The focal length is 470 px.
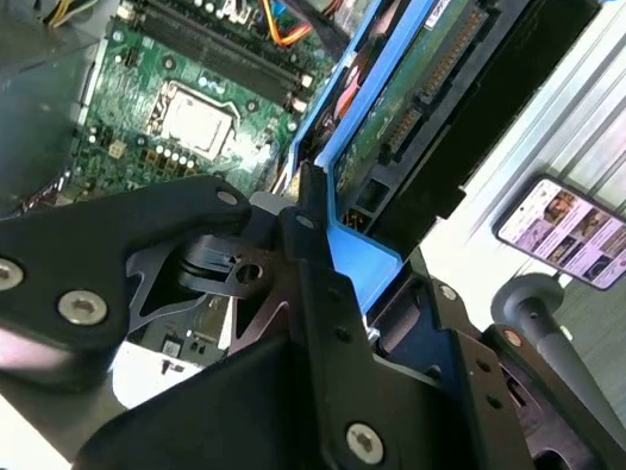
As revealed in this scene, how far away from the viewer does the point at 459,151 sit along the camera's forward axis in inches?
4.76

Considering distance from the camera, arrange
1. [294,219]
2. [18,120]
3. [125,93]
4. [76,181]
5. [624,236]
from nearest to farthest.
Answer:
[294,219], [18,120], [125,93], [76,181], [624,236]

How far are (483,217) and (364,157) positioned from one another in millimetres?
381

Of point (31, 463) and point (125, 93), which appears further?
point (125, 93)

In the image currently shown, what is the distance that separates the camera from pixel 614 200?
1.543ft

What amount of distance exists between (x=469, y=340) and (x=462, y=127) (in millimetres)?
53

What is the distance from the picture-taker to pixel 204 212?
0.100m

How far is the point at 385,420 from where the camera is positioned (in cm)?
6.9

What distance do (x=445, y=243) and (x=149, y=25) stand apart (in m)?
0.342

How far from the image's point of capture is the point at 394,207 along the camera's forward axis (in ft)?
0.426

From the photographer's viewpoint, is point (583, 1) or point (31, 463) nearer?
point (31, 463)

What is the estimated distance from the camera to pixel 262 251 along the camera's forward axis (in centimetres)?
10.7

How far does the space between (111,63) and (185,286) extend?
1.159 feet

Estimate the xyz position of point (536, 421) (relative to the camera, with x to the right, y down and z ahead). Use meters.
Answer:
(0.049, 0.041, 0.100)

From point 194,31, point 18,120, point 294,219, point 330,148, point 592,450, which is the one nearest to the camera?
point 592,450

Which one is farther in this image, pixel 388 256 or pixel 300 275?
pixel 388 256

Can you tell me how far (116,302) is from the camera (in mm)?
70

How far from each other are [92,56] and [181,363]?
0.859ft

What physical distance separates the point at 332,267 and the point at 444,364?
31 millimetres

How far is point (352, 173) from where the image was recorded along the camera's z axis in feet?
0.454

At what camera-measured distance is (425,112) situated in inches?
4.68

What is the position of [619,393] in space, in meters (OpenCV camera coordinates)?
(1.218, 0.630, 1.829)

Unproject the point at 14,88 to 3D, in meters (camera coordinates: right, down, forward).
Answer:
(-0.181, -0.089, 0.287)
